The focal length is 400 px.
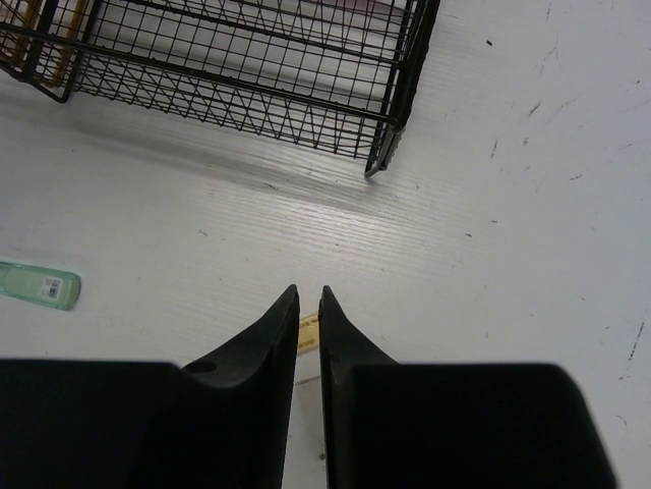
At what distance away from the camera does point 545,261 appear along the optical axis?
0.958ft

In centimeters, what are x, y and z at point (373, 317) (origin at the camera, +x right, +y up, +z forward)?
(3.5, -4.9, 29.2)

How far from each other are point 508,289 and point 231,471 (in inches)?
10.78

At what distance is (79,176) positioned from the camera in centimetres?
30.5

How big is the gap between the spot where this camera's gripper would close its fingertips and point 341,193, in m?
0.163

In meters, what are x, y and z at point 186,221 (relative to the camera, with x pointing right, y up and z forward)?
(-0.105, 0.022, 0.301)

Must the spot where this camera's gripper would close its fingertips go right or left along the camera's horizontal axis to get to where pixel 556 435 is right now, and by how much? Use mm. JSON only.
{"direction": "right", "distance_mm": 24}

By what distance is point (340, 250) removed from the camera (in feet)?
0.973

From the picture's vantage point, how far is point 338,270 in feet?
0.969

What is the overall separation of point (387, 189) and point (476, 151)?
0.244 feet

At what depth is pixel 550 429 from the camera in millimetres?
30

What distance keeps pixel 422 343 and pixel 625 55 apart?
0.270m

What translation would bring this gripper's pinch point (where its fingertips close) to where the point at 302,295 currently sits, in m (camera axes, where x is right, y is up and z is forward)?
(-0.011, -0.017, 0.145)

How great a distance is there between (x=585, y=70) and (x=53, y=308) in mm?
444

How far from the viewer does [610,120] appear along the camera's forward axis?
11.77 inches

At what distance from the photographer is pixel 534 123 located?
0.301 meters

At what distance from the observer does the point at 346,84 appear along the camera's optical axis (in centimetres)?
30.5

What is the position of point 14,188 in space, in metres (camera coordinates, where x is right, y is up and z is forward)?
(-0.241, 0.048, 0.305)

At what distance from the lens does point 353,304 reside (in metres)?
0.293

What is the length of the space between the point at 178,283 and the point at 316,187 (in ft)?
0.413

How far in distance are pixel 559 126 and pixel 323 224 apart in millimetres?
194

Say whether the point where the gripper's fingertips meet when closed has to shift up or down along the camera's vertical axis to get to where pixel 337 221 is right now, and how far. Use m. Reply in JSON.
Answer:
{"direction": "up", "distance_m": 0.038}
